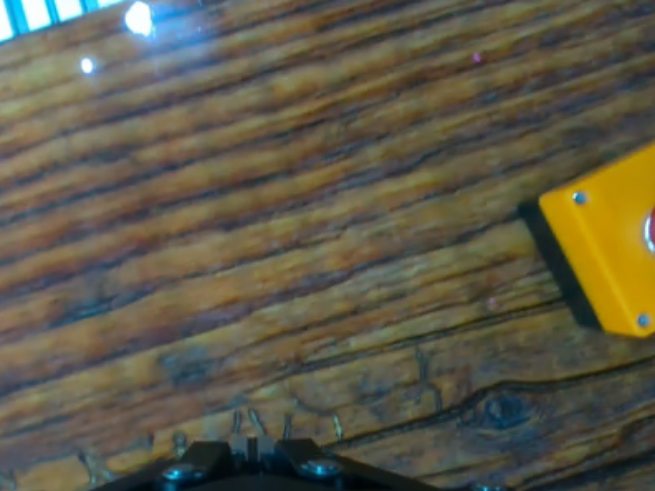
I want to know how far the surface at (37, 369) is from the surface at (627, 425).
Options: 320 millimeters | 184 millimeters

320 millimeters

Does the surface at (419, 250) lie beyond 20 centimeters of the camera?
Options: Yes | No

Yes

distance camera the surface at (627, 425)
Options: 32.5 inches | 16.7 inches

16.7 inches

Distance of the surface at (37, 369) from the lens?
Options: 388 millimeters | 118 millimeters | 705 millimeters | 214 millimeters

388 millimeters

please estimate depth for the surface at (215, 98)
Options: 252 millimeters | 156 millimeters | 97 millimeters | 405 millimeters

405 millimeters

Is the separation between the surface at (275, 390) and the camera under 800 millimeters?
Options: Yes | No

Yes

